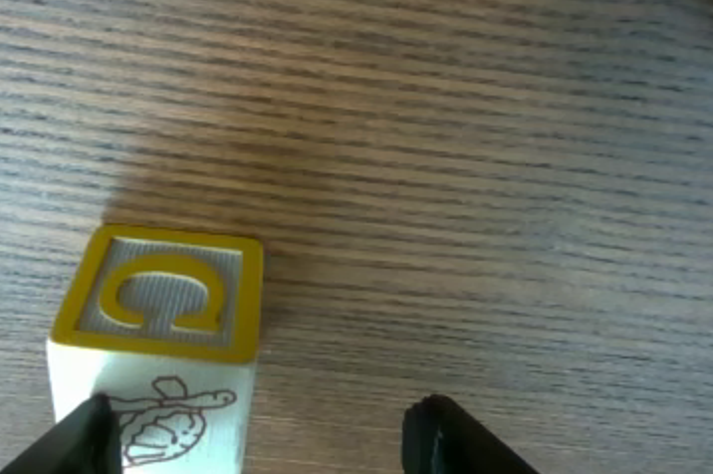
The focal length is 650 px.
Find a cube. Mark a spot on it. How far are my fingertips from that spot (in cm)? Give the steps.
Where the fingertips would meet: pixel (266, 429), depth ≈ 9.5 cm
Cube: pixel (154, 337), depth ≈ 9.2 cm
Forward = object depth - fingertip depth = 9.2 - 9.5 = -0.3 cm
Right of the fingertips ≈ -1.6 cm
Down from the fingertips ≈ -1.4 cm
Distance = sqrt(forward^2 + right^2 + down^2) = sqrt((-0.3)^2 + (-1.6)^2 + (-1.4)^2) = 2.1 cm
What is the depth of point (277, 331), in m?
0.13
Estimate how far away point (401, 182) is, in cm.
10.9
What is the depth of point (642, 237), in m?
0.11
